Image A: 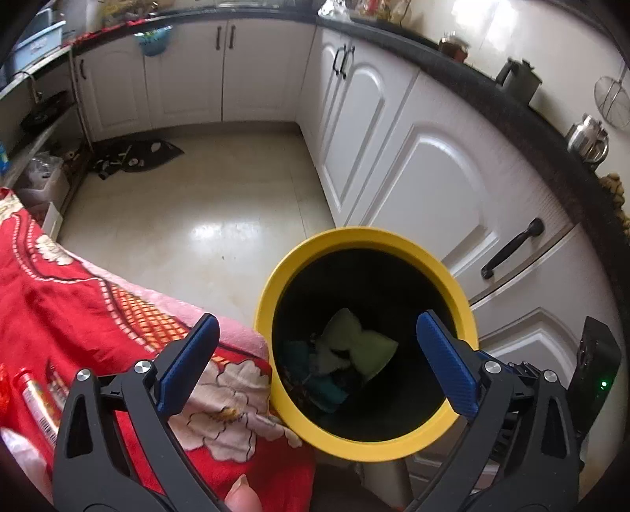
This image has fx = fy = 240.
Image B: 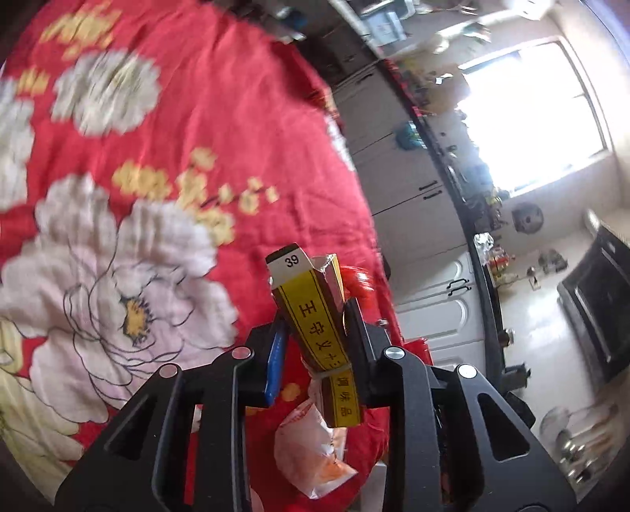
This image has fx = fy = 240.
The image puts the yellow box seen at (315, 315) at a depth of 10 centimeters.
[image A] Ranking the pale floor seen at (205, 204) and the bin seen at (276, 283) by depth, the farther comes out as the pale floor.
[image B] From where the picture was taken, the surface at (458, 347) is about 74 centimeters away.
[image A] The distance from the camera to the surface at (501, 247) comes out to 26 centimeters.
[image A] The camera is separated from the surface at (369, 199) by 61 centimeters.
